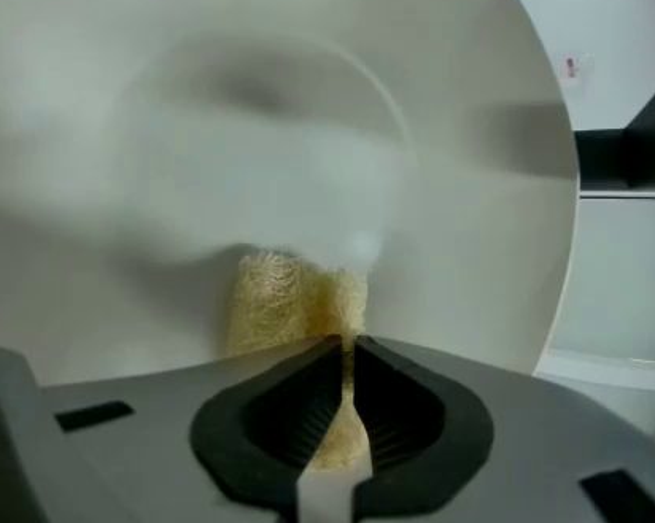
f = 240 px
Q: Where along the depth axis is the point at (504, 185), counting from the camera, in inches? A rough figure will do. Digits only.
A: 5
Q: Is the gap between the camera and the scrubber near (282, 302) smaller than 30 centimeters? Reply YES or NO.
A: YES
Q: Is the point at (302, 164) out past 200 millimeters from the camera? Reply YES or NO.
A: NO
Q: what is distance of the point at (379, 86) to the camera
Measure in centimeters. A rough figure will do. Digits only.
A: 13
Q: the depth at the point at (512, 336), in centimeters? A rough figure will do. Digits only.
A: 11
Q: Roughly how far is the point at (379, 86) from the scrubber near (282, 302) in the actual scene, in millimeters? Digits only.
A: 144
